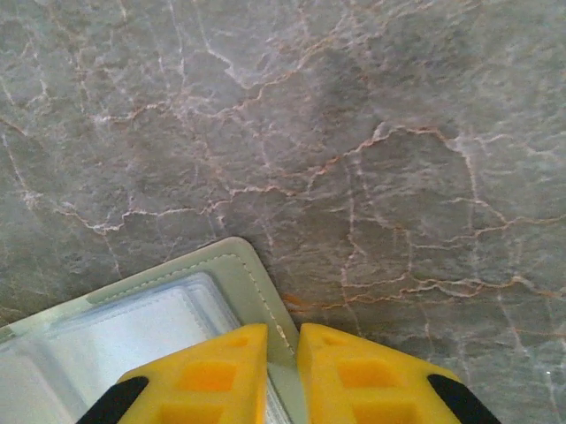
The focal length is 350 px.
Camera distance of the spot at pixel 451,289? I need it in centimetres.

7.9 centimetres

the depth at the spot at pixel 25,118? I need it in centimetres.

9.5 centimetres

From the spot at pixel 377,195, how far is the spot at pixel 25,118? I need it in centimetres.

9.7 centimetres

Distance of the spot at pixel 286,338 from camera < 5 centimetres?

no

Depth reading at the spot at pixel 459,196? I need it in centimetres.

7.2 centimetres

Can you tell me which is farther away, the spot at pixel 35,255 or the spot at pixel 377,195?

the spot at pixel 35,255

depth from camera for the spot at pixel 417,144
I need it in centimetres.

7.1 centimetres

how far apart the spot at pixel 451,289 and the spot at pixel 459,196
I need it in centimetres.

2.2 centimetres

